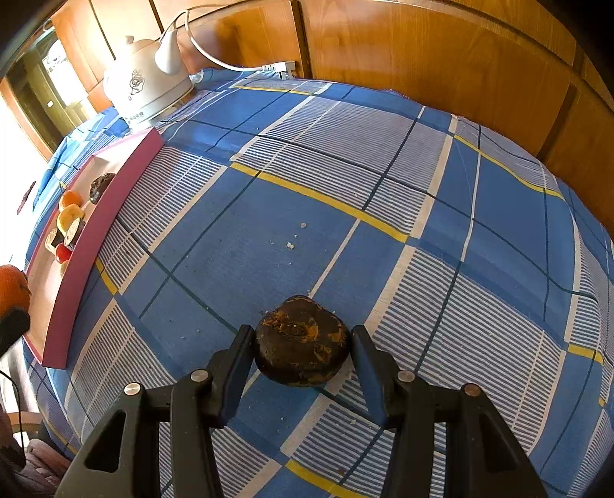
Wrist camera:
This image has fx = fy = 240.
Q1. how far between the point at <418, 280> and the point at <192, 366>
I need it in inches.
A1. It comes to 5.9 in.

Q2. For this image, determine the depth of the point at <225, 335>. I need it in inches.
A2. That's 5.3 in.

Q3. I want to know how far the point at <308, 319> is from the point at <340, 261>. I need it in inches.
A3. They're about 2.0 in apart.

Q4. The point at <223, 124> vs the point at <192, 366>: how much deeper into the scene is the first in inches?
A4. Approximately 4.2 in.

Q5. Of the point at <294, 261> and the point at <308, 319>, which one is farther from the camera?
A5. The point at <294, 261> is deeper.

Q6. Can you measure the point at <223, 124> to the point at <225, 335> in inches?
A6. Around 9.5 in, point to point.

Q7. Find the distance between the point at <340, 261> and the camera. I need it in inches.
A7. It's roughly 5.8 in from the lens.

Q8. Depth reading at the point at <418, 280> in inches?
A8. Around 5.3 in.

